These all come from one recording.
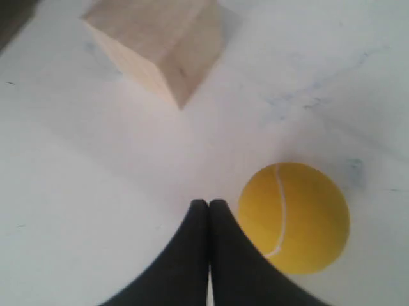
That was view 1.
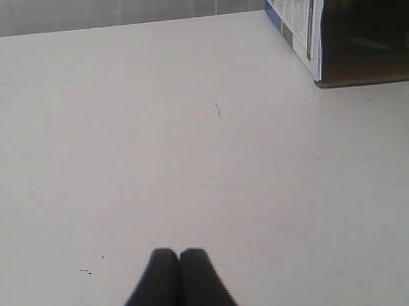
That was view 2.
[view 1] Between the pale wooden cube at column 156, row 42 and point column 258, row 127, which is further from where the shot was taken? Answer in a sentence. The more distant is point column 258, row 127.
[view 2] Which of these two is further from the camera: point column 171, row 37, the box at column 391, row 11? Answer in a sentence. Point column 171, row 37, it's more distant.
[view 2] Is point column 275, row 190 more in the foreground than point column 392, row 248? No
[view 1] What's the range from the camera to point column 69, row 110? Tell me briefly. Somewhere near 25.6 cm.
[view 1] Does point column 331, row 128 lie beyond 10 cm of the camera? Yes
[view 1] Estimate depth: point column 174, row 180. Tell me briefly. 22.7 cm.
